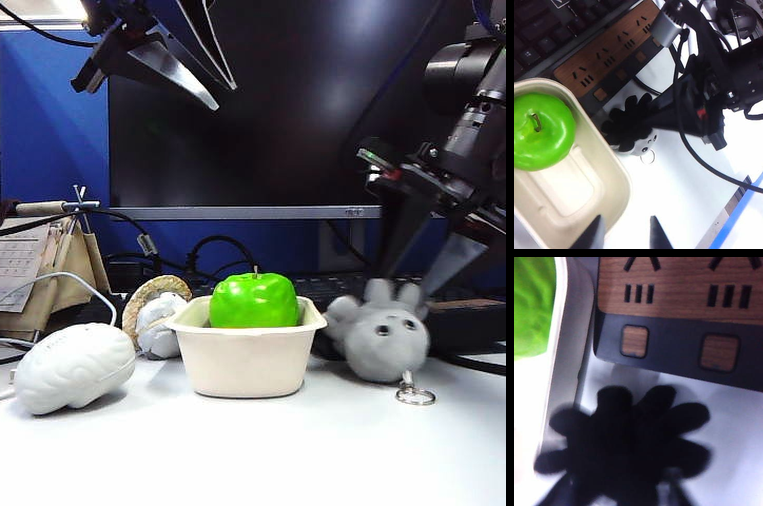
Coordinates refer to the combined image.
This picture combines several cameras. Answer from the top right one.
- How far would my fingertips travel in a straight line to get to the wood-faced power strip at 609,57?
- My estimate: 25.5 centimeters.
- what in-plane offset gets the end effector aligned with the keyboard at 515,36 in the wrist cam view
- Roughly 13.4 centimeters left and 4.0 centimeters up.
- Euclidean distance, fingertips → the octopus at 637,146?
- Roughly 20.2 centimeters.
